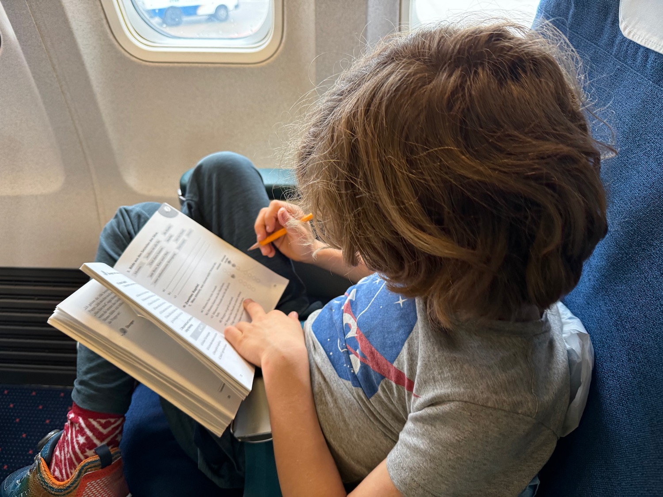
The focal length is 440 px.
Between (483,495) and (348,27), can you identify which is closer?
(483,495)

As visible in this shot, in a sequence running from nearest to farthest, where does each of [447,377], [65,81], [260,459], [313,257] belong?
[447,377] → [260,459] → [313,257] → [65,81]

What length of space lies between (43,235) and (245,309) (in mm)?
1078

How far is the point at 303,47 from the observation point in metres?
1.26

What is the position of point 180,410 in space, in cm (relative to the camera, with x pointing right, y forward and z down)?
(-24, 71, 26)

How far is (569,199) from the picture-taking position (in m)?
0.41

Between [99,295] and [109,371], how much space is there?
0.64ft

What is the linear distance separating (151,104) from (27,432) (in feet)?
3.22

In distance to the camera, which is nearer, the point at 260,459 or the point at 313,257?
the point at 260,459

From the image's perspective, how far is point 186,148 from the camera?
1485mm

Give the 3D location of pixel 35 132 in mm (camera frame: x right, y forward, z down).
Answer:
(-934, 1401, -365)

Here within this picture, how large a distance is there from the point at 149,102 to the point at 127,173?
0.27 m

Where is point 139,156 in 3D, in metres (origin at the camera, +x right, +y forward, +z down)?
(-0.65, 1.49, -0.31)

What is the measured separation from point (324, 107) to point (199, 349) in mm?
346

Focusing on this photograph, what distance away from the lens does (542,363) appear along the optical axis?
1.58 feet

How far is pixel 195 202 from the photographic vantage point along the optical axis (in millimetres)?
939

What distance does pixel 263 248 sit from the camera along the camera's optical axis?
0.82m

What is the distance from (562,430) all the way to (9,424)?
1291 mm

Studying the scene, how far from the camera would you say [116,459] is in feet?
2.33

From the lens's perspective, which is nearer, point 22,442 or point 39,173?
point 22,442

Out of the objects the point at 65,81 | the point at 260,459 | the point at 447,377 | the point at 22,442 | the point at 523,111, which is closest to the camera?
the point at 523,111

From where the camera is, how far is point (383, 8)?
1.18 meters

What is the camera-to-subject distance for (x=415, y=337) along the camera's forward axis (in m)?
0.54
